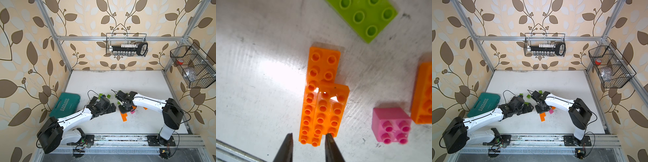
**Question:** Tell me the distance between the camera and the joined orange bricks at (323, 104).
A: 2.8 cm
B: 1.4 cm
C: 11.9 cm
D: 5.8 cm
**Answer:** C

**Question:** Operator check: the joined orange bricks at (323, 104) left or right of TCP?
A: left
B: right
**Answer:** B

**Question:** Looking through the gripper camera, what's the vertical distance between the gripper's aim line and the joined orange bricks at (323, 104)?
**Answer:** 1.1 cm up.

